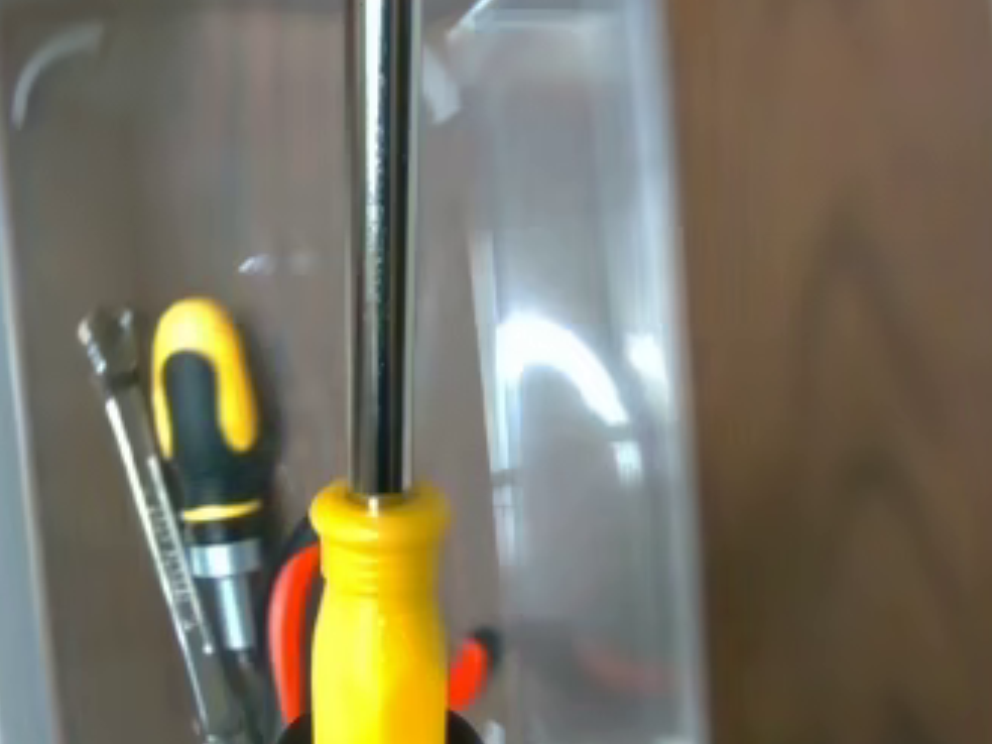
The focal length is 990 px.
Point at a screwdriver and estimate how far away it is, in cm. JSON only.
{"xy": [201, 391], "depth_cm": 29.7}
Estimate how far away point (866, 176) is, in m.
0.398
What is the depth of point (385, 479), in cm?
7.7
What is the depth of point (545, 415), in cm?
36.2
